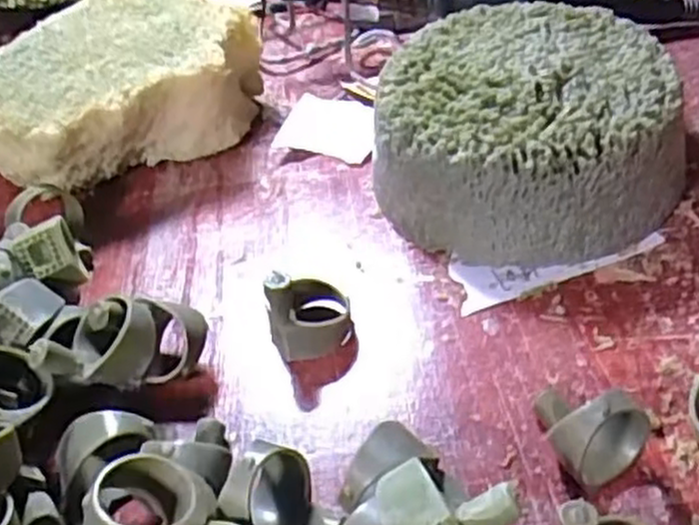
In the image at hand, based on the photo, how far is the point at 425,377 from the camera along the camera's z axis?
0.235 meters

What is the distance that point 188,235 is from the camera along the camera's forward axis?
0.298 metres

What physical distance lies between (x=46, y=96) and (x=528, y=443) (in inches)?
8.46

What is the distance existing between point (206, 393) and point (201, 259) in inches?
2.45

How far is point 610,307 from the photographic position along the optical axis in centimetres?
24.3

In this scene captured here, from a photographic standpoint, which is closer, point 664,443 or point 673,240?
point 664,443

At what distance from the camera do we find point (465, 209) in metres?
0.252

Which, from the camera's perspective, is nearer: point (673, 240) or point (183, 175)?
point (673, 240)

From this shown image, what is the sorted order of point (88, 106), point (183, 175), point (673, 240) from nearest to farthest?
point (673, 240) → point (88, 106) → point (183, 175)

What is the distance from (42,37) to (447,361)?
22.4 cm

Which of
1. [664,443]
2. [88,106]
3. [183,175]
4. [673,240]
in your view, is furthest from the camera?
[183,175]

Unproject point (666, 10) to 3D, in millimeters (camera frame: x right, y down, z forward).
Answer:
(140, -111, 341)

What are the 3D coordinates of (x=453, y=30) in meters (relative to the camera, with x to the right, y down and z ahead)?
(0.039, -0.086, 0.290)

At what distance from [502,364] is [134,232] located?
0.494 feet

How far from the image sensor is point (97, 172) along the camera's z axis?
1.033 feet

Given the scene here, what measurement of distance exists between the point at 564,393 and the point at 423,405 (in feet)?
0.133

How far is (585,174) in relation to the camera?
0.780ft

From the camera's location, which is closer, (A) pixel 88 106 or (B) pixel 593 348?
(B) pixel 593 348

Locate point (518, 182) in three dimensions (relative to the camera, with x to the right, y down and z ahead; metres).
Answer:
(0.052, -0.025, 0.240)

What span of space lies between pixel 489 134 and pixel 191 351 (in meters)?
0.112

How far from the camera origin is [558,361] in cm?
23.2

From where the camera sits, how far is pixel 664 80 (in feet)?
0.840

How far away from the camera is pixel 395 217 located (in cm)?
28.1
